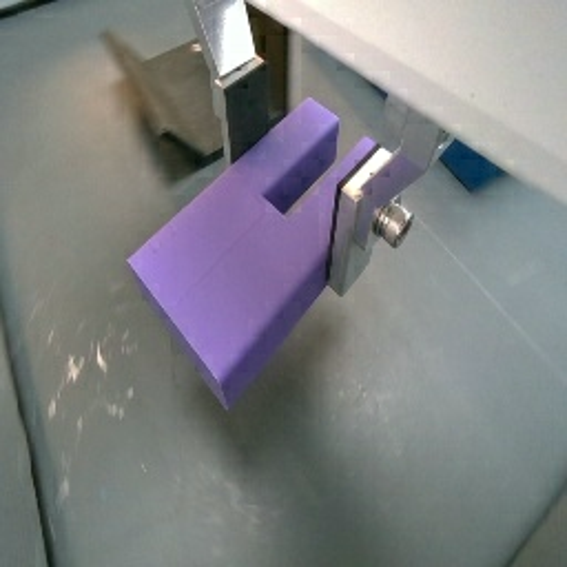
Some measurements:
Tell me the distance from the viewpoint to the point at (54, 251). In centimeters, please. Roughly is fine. about 23 centimetres
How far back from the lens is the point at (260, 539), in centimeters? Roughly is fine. about 16 centimetres
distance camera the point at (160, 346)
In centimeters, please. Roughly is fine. about 20 centimetres
